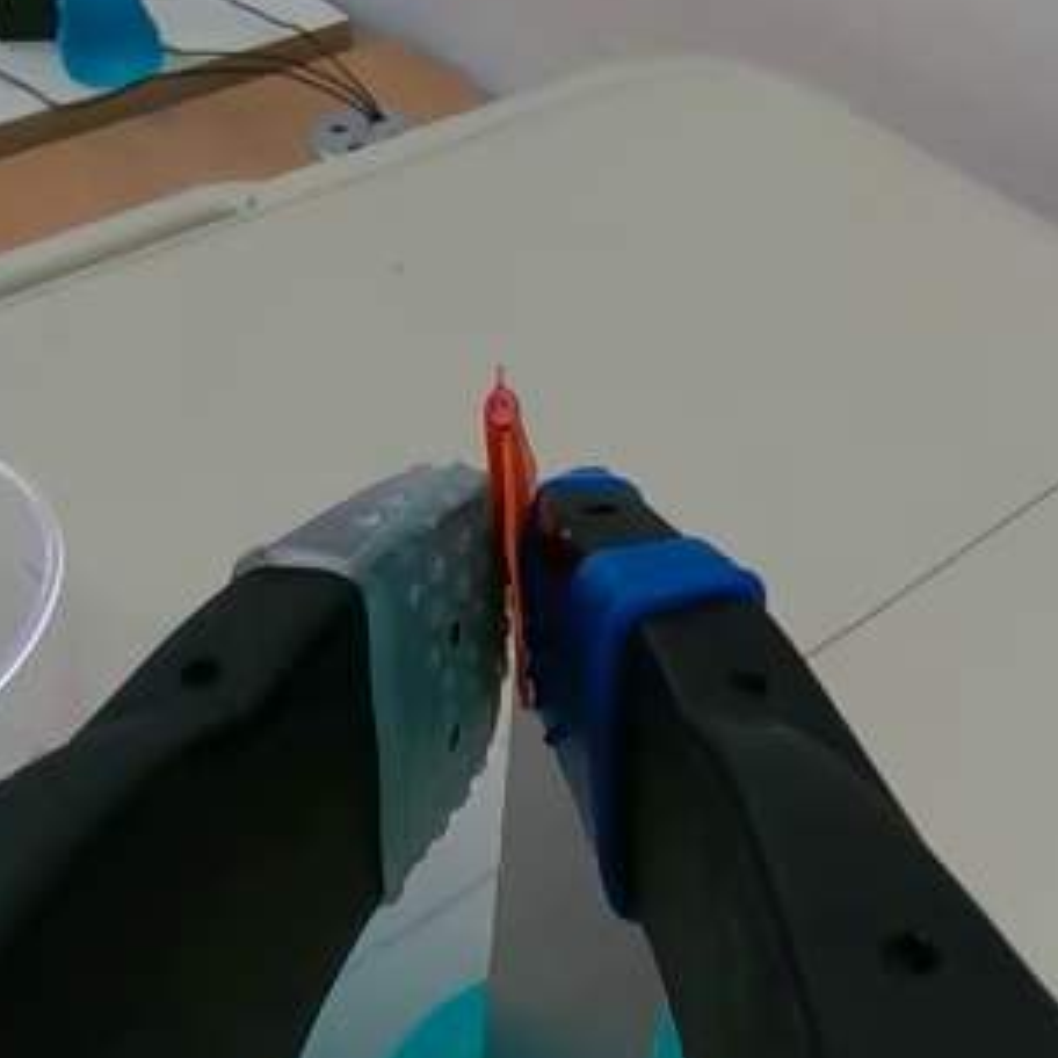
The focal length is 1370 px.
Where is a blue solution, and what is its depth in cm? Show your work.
Position in the image: (106, 33)
Edge pixels: (56, 33), (145, 3)
Size in the image = sqrt((145 - 56)**2 + (33 - 3)**2) = 94 px
True size ~ 6.3 cm
Distance = focal length * true size / size in the image = 1370 * 6.3 / 94 = 91.8 cm
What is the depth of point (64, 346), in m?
0.410
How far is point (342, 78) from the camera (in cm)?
97.6
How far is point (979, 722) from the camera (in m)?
0.331
